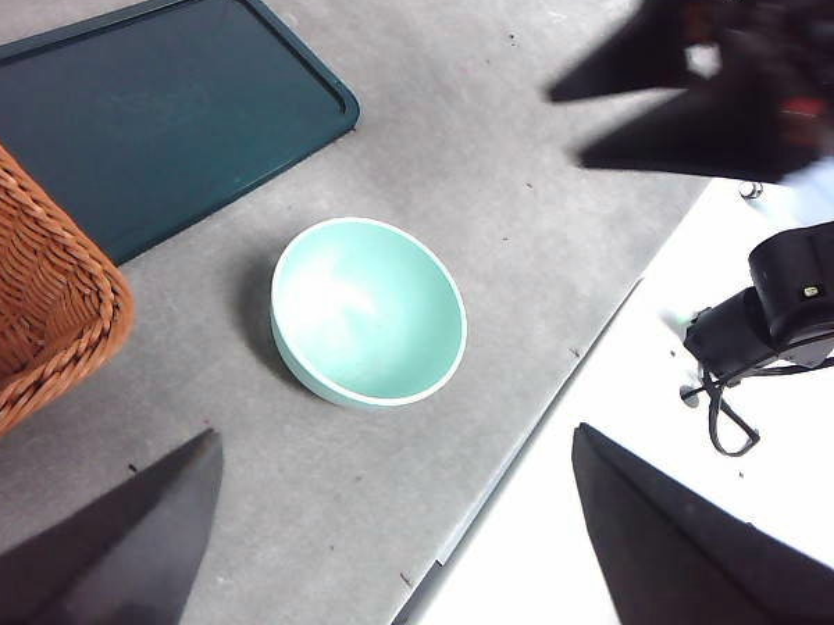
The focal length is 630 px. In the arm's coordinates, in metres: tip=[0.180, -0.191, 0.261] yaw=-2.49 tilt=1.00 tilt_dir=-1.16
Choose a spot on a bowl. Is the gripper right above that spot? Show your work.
Bowl: at (369, 313)
Spot straight below the gripper: (230, 616)
Gap right in the image ~ 0.064 m
Gap up in the image ~ 0.185 m
Image right, in the arm's axes = (cos(yaw), sin(yaw)) = (cos(-2.49), sin(-2.49)) = (-0.795, -0.606)
Image up, in the arm's axes = (-sin(yaw), cos(yaw)) = (0.606, -0.795)
Move = gap right * image right + gap up * image up = 0.064 * (-0.795, -0.606) + 0.185 * (0.606, -0.795) = (0.061, -0.186) m
Target = tip + move = (0.180, -0.191) + (0.061, -0.186) = (0.241, -0.377) m
Length of the move = sqrt(0.061**2 + (-0.186)**2) = 0.196 m
Lined up (within 0.02 m)? 0.196 >= 0.02, so no
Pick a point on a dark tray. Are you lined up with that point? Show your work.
Dark tray: at (141, 113)
Spot straight below the gripper: (230, 616)
Gap right in the image ~ -0.106 m
Gap up in the image ~ 0.291 m
Image right, in the arm's axes = (cos(yaw), sin(yaw)) = (cos(-2.49), sin(-2.49)) = (-0.795, -0.606)
Image up, in the arm's axes = (-sin(yaw), cos(yaw)) = (0.606, -0.795)
Move = gap right * image right + gap up * image up = -0.106 * (-0.795, -0.606) + 0.291 * (0.606, -0.795) = (0.261, -0.167) m
Target = tip + move = (0.180, -0.191) + (0.261, -0.167) = (0.441, -0.358) m
Length of the move = sqrt(0.261**2 + (-0.167)**2) = 0.310 m
Lined up (within 0.02 m)? 0.310 >= 0.02, so no
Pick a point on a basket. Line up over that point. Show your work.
Basket: at (21, 285)
Spot straight below the gripper: (230, 616)
Gap right in the image ~ -0.130 m
Gap up in the image ~ 0.138 m
Image right, in the arm's axes = (cos(yaw), sin(yaw)) = (cos(-2.49), sin(-2.49)) = (-0.795, -0.606)
Image up, in the arm's axes = (-sin(yaw), cos(yaw)) = (0.606, -0.795)
Move = gap right * image right + gap up * image up = -0.130 * (-0.795, -0.606) + 0.138 * (0.606, -0.795) = (0.187, -0.031) m
Target = tip + move = (0.180, -0.191) + (0.187, -0.031) = (0.367, -0.222) m
Length of the move = sqrt(0.187**2 + (-0.031)**2) = 0.190 m
Lined up before the move (within 0.02 m)? 0.190 >= 0.02, so no
